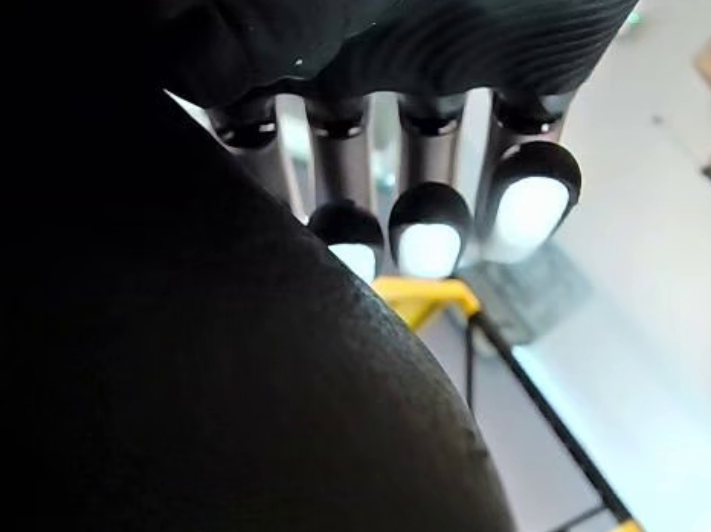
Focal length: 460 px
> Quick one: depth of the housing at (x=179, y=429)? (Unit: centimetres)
Approximately 4.7cm
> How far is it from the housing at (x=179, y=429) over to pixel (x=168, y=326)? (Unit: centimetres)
Approximately 1.1cm
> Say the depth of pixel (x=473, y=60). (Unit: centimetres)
Approximately 8.1cm
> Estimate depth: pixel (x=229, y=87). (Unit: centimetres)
Approximately 6.1cm
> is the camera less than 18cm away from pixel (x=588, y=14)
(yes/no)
Yes
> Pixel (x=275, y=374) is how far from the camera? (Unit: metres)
Approximately 0.057m
